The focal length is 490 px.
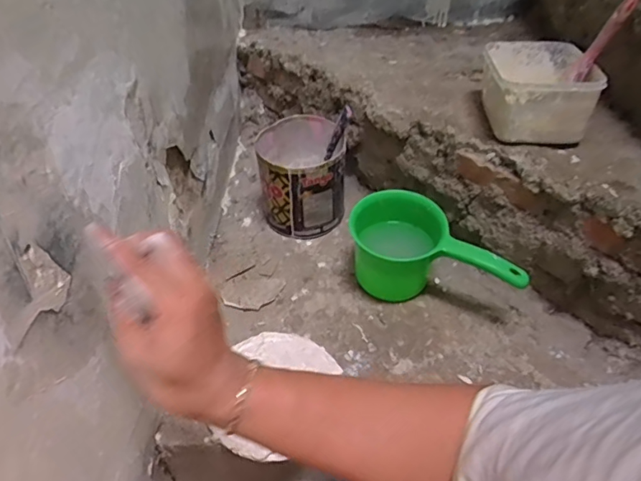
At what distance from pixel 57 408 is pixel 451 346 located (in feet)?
1.602

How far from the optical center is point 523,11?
0.977 m

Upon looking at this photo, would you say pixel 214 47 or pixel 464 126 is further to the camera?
pixel 214 47

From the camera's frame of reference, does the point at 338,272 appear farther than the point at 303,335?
Yes

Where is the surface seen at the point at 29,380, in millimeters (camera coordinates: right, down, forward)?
(-203, 98, 345)

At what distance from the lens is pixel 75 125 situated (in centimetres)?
40.7

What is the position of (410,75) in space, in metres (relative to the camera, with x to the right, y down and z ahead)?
(0.160, -0.293, 0.873)

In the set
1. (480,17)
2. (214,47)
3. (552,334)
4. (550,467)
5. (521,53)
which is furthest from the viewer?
(480,17)

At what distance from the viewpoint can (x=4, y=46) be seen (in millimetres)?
326

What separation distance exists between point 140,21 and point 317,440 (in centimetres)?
46.0

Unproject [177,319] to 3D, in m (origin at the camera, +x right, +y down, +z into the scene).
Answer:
(-0.089, 0.049, 0.306)

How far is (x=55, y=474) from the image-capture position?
374 mm

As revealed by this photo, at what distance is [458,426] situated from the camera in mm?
351

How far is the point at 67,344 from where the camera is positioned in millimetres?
388

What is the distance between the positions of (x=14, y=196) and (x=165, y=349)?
0.152 m

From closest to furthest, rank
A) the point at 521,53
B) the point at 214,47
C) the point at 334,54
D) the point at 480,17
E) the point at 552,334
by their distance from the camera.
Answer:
1. the point at 552,334
2. the point at 521,53
3. the point at 214,47
4. the point at 334,54
5. the point at 480,17

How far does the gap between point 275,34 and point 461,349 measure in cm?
72.3

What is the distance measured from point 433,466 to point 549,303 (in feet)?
1.427

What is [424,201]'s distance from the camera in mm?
710

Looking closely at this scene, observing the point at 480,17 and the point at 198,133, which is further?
the point at 480,17

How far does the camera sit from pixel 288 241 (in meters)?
0.839

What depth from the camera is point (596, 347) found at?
0.655 meters

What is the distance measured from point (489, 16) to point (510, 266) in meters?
0.650
